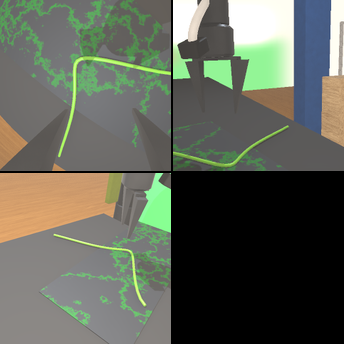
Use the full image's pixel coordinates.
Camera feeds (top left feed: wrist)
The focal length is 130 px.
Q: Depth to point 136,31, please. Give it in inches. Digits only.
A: 6.6
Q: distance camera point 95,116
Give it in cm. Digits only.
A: 22.5
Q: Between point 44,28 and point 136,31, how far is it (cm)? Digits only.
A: 14.6
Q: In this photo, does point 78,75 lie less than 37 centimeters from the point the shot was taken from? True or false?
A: true
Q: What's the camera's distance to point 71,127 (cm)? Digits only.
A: 24.2
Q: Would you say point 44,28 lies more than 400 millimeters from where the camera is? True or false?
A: false
